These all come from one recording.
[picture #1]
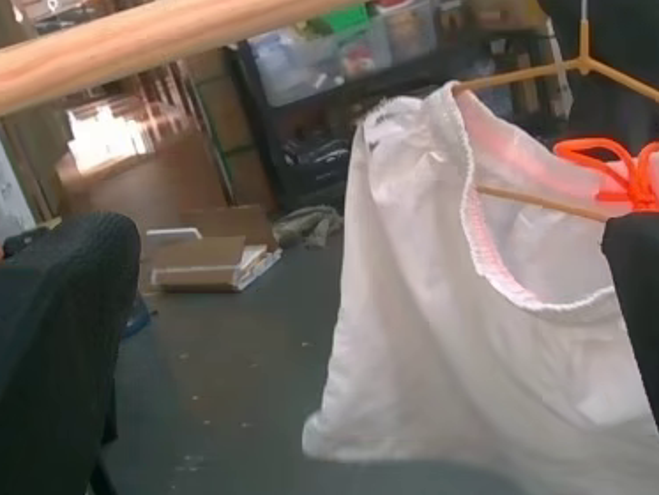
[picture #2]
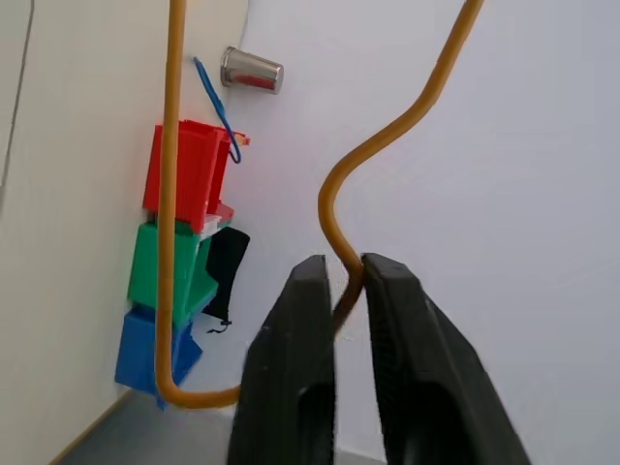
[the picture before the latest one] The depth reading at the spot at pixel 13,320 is 0.070 meters.
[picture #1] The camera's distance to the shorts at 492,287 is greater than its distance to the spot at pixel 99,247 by 0.312 meters.
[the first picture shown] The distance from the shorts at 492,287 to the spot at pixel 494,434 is 0.132 meters.
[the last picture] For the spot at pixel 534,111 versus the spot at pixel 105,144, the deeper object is the spot at pixel 534,111.
